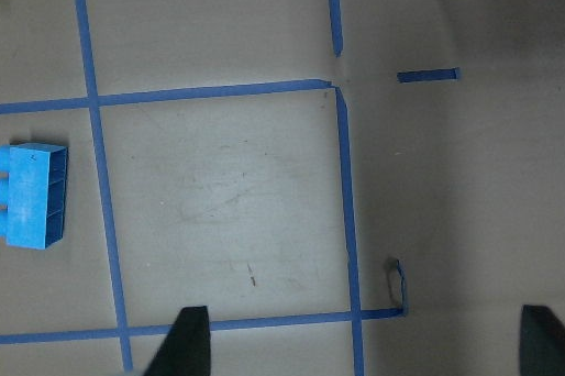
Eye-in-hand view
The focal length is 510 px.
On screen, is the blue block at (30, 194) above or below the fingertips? Above
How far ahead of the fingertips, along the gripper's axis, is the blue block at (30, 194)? Approx. 31.0 centimeters
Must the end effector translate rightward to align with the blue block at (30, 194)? No
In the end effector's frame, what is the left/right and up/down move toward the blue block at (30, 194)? Left by 29.4 centimeters, down by 3.7 centimeters
